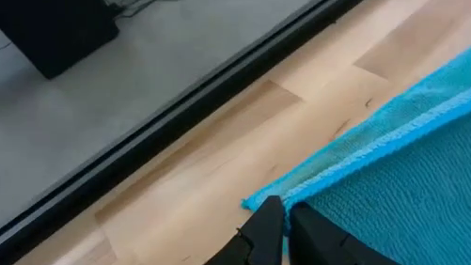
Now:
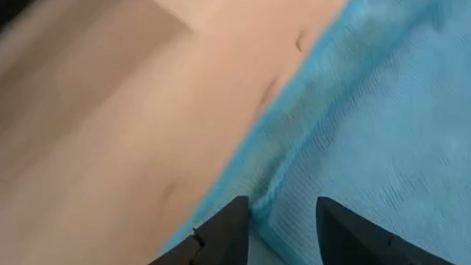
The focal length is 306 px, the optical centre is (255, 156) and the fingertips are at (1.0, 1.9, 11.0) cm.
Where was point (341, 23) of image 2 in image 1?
[401, 93]
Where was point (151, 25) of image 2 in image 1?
[282, 100]
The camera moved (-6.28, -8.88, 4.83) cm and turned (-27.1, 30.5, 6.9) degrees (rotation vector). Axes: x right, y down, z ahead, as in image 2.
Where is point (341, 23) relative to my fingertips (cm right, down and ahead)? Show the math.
In image 1: (401, 93)
Lens distortion: small
Without the rotation = (401, 93) rotated by (27.1, -30.5, -6.9) degrees = (219, -85)
Shift in x = 219 - 341 = -122 px
Pixels from centre = 219 - 255 = -36 px
Depth = (focal length * move right - pixels from centre * move ahead) / shift = (306 * (-6.28) - (-36) * 4.83) / (-122) = (-1921.68 - (-173.88)) / (-122) = -1747.8 / (-122) = 14.3 cm
Right of the camera = (x - centre x) * depth / focal length = (341 - 255) * 14.3 / 306 = 4.0 cm
Down from the camera = (y - centre y) * depth / focal length = (23 - 156) * 14.3 / 306 = -6.2 cm
From the fingertips = (right, down, depth) - fingertips = (4.0, -6.2, 14.3) - (1.0, 1.9, 11.0) = (3.0, -8.1, 3.3) cm
Between the fingers? no
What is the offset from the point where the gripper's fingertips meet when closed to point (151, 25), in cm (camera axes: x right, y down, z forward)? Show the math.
In image 1: (282, 100)
Lens distortion: small
Without the rotation = (282, 100) rotated by (27.1, -30.5, -6.9) degrees = (67, -95)
Shift in y = -95 - 25 = -120 px
Pixels from centre = -95 - 156 = -251 px
Depth = (focal length * move down - pixels from centre * move ahead) / shift = (306 * (-8.88) - (-251) * 4.83) / (-120) = (-2717.28 - (-1212.33)) / (-120) = -1504.95 / (-120) = 12.5 cm
Right of the camera = (x - centre x) * depth / focal length = (151 - 255) * 12.5 / 306 = -4.2 cm
Down from the camera = (y - centre y) * depth / focal length = (25 - 156) * 12.5 / 306 = -5.4 cm
From the fingertips = (right, down, depth) - fingertips = (-4.2, -5.4, 12.5) - (1.0, 1.9, 11.0) = (-5.2, -7.3, 1.5) cm
Between the fingers? no
